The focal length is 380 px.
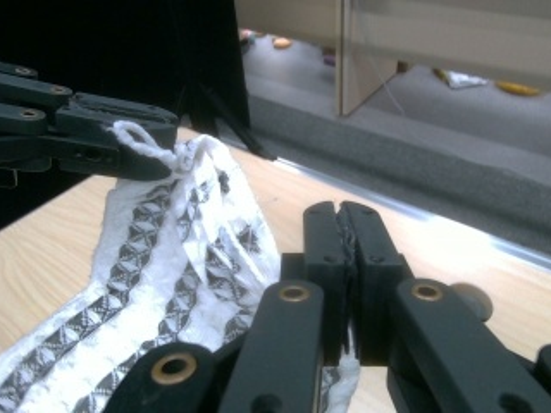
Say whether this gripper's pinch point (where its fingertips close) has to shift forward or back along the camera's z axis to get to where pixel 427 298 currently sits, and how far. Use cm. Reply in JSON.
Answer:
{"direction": "back", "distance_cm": 4.5}

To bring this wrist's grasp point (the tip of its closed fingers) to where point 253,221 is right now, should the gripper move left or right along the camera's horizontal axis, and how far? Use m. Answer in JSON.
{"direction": "left", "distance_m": 0.025}

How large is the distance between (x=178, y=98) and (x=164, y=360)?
5.072 feet

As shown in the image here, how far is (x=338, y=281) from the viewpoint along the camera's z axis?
0.257ft

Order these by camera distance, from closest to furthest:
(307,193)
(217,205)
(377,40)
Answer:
(217,205) < (307,193) < (377,40)

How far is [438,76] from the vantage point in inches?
77.76

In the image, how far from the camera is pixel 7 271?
18.60 inches

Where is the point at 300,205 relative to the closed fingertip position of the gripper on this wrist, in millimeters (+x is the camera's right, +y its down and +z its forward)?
(17, -8, 387)

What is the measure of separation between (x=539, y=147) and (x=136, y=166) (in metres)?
1.771

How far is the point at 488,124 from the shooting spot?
1.619 meters

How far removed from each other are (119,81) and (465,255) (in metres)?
1.207

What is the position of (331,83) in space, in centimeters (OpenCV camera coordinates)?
(30.8, -67.1, 202.2)

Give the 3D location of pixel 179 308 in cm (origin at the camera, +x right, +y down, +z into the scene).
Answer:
(-4.1, 4.4, 16.3)

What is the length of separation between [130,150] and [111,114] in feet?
0.056

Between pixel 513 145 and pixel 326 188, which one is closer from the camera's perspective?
pixel 326 188

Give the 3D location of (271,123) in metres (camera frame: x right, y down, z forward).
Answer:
(-0.018, -0.418, 1.880)

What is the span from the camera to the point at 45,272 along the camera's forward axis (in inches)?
18.22

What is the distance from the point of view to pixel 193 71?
4.764 feet

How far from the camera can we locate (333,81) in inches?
80.38

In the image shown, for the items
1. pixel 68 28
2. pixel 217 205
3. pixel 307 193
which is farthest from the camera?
pixel 68 28

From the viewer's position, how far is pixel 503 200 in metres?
1.287

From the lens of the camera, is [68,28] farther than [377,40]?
No

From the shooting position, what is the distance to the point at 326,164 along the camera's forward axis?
5.598 ft

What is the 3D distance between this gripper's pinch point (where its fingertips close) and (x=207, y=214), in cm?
5.6

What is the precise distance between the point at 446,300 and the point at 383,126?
1.724 m

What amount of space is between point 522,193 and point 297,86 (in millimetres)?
1241

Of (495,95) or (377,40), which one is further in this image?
(495,95)
